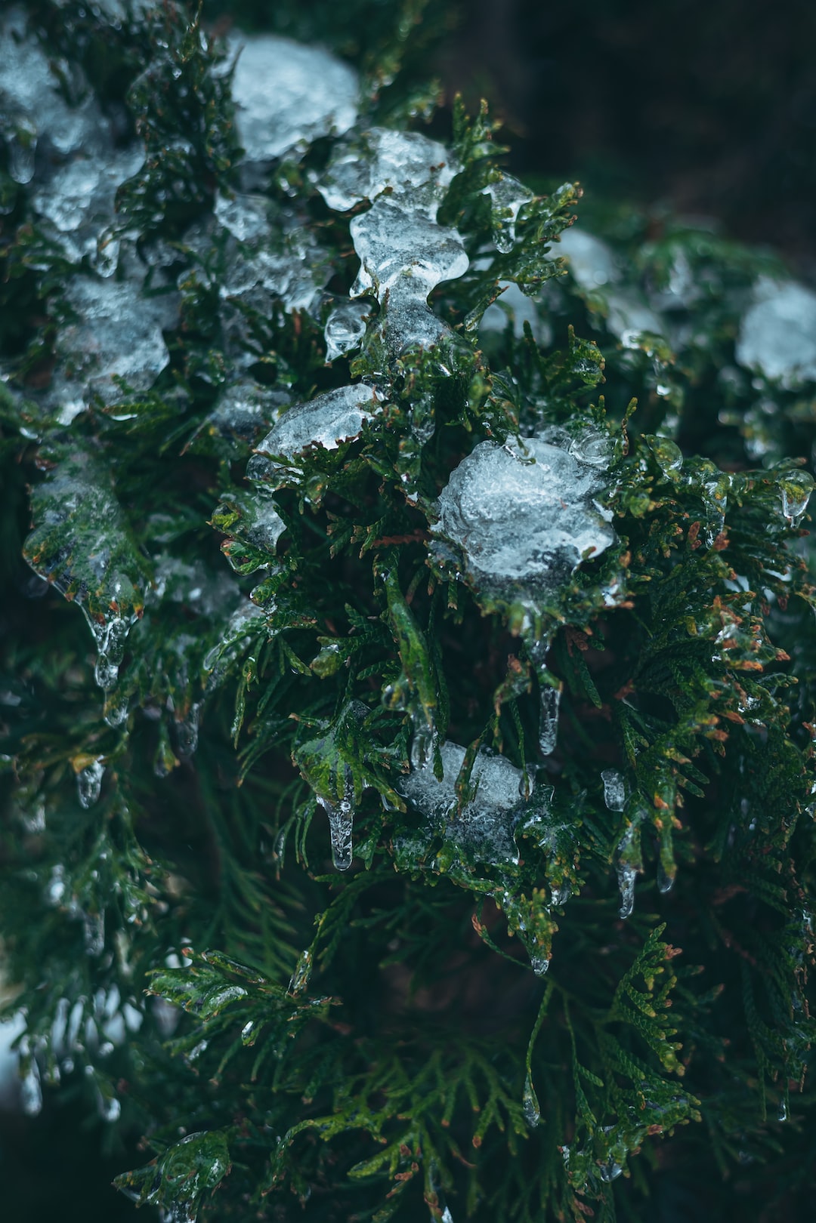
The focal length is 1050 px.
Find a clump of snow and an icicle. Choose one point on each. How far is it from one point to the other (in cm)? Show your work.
Clump of snow: pixel (289, 94), depth ≈ 38.4 cm
Icicle: pixel (341, 827), depth ≈ 29.3 cm
Gap in the image plane ≈ 25.0 cm
Depth gap = 38.4 - 29.3 = 9.1 cm
Distance = sqrt(gap in the image plane^2 + depth gap^2) = sqrt(25.0^2 + 9.1^2) = 26.6 cm
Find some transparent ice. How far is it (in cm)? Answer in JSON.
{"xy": [523, 516], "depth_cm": 29.3}
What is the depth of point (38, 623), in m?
0.396
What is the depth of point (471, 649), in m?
0.339
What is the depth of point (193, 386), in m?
0.354
